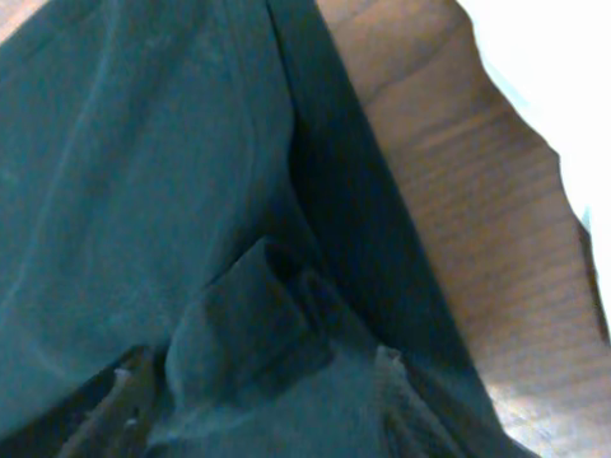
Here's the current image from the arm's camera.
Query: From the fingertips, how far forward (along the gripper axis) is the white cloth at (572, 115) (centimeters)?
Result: Around 3 centimeters forward.
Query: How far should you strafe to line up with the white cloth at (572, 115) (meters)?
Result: 0.07 meters right.
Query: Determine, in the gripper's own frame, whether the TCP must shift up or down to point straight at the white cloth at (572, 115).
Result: Shift up.
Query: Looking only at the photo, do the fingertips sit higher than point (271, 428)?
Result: Yes.
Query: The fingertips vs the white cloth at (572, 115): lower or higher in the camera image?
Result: In the camera image, the fingertips appear lower than the white cloth at (572, 115).
